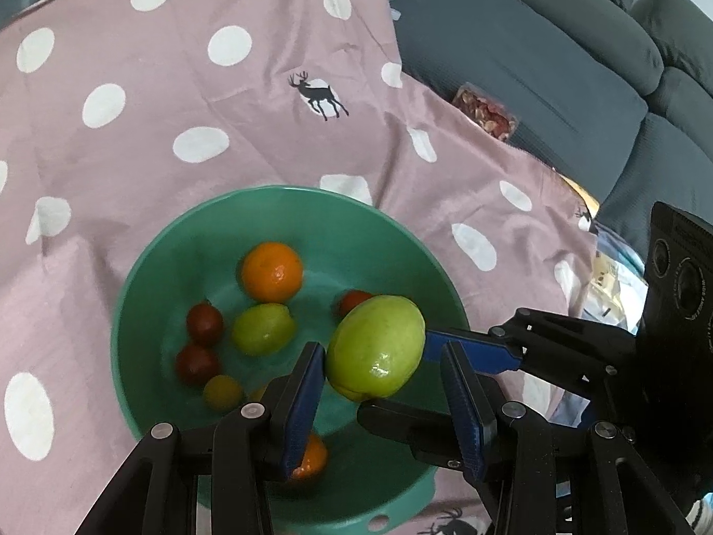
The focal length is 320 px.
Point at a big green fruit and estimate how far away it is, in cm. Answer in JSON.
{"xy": [375, 348], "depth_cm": 10.9}
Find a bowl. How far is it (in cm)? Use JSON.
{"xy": [180, 265], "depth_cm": 18.1}
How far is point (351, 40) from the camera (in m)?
0.432
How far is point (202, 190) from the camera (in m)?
0.269
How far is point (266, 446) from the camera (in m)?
0.068
